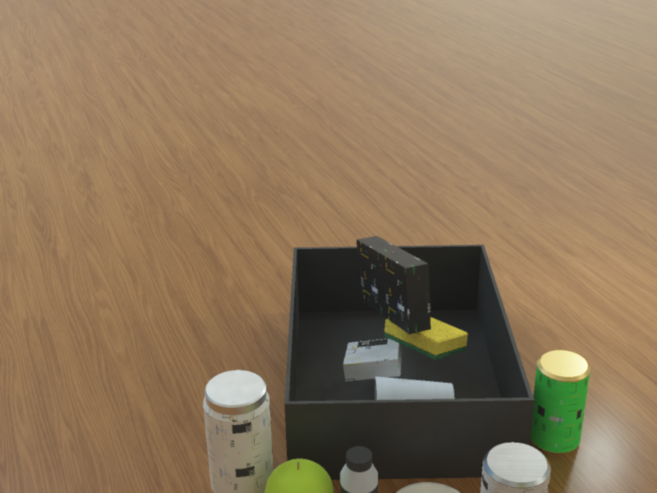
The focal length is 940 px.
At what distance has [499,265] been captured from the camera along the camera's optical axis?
65.46 inches

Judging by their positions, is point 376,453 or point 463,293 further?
point 463,293

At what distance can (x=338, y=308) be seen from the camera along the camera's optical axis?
152.7 cm

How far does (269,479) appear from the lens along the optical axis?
1099 mm

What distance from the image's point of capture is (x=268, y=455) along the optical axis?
113.3 cm

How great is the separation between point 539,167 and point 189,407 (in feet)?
3.484

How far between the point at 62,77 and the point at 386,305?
168.0 centimetres

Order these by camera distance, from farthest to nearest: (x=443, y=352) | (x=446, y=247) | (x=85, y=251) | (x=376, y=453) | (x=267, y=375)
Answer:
(x=85, y=251)
(x=446, y=247)
(x=267, y=375)
(x=443, y=352)
(x=376, y=453)

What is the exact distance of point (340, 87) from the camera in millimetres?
2551

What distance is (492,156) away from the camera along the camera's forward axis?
6.909ft

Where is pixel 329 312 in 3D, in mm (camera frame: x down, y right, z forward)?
(108, 2, 1528)

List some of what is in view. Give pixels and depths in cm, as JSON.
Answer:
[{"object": "box", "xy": [372, 360], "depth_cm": 126.6}, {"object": "can", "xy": [559, 401], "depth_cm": 117.6}, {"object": "jar", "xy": [238, 432], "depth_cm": 108.8}, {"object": "sponge", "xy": [430, 339], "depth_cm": 127.0}]

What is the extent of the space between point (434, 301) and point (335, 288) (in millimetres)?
162

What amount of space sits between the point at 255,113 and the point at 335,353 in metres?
1.094

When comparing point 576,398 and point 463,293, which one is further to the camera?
point 463,293

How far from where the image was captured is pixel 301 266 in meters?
1.490

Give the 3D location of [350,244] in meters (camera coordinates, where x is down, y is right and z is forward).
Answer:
(-0.004, 0.040, 1.743)

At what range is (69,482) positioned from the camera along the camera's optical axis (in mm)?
1185
